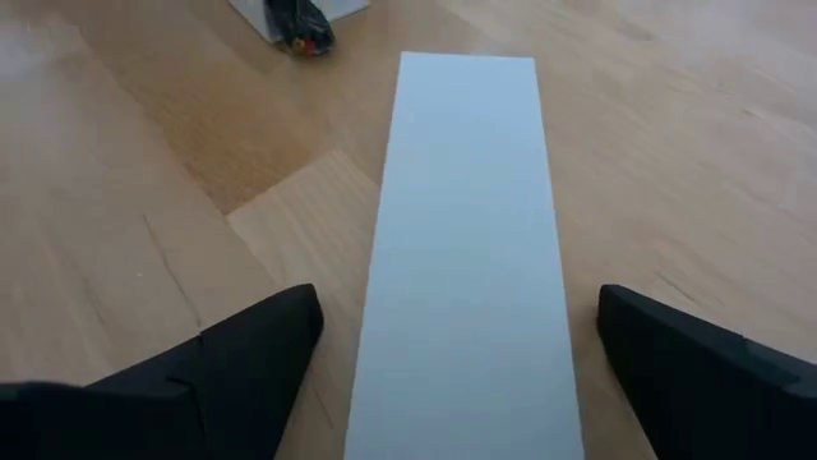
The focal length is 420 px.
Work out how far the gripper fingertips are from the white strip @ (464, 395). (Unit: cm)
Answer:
It measures 2.4 cm.
